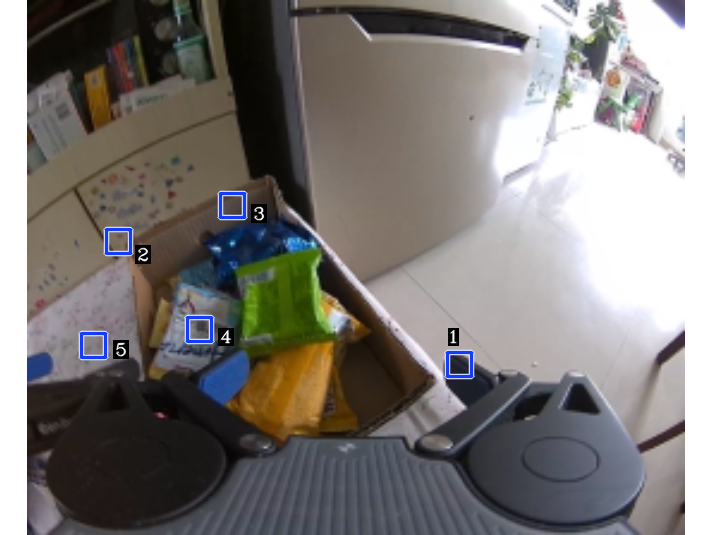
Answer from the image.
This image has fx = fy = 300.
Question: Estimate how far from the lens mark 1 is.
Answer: Around 10.8 centimeters

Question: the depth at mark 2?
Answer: Around 39.1 centimeters

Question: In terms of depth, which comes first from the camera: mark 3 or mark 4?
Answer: Mark 4

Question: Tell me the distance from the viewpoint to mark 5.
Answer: Around 29.8 centimeters

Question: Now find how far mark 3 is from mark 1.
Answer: Around 31.2 centimeters

